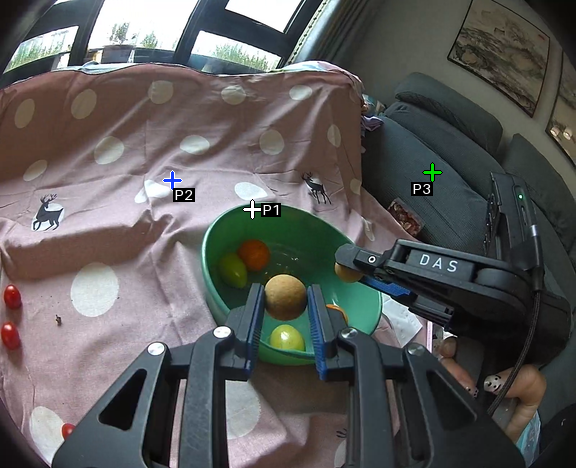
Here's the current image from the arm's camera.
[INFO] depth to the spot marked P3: 63.3 cm
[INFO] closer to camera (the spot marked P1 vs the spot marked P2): the spot marked P1
